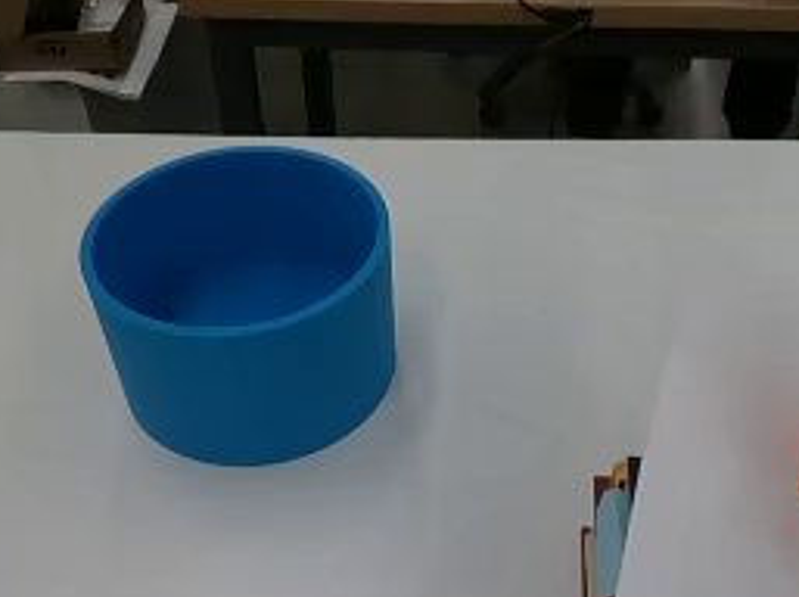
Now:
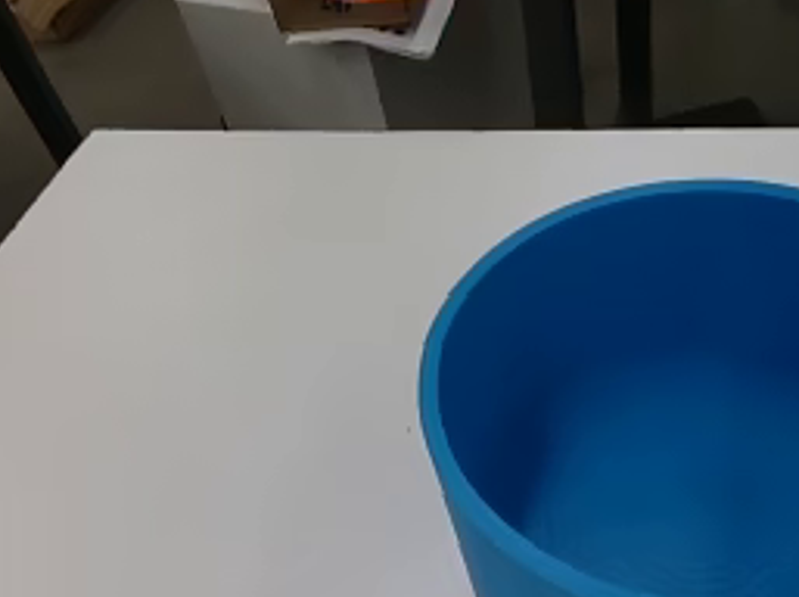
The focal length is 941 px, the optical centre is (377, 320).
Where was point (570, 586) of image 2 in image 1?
[150, 332]
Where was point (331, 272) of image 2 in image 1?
[32, 227]
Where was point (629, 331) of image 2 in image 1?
[222, 244]
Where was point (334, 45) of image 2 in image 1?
[48, 84]
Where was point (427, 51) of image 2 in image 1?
[135, 93]
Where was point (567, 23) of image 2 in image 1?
[246, 76]
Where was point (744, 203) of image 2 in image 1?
[274, 162]
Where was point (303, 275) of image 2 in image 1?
[10, 229]
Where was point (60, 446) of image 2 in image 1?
out of view
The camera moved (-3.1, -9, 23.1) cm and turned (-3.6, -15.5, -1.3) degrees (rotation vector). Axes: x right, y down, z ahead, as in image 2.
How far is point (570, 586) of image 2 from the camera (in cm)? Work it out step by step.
In image 1: (150, 332)
Lens distortion: small
Corrected for the turn = (150, 332) rotated by (3.6, 15.5, 1.3) degrees = (409, 271)
Shift in y = 271 - 586 = -315 px
Pixels from centre = 271 - 320 = -49 px
Depth = (focal length * move down - pixels from centre * move ahead) / shift = (941 * (-9) - (-49) * 23.1) / (-315) = (-8469 - (-1131.9)) / (-315) = -7337.1 / (-315) = 23.3 cm
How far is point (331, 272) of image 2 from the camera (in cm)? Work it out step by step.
In image 1: (32, 227)
Lens distortion: small
Corrected for the turn = (32, 227) rotated by (3.6, 15.5, 1.3) degrees = (302, 169)
Shift in y = 169 - 272 = -103 px
Pixels from centre = 169 - 320 = -151 px
Depth = (focal length * move down - pixels from centre * move ahead) / shift = (941 * (-9) - (-151) * 23.1) / (-103) = (-8469 - (-3488.1)) / (-103) = -4980.9 / (-103) = 48.4 cm
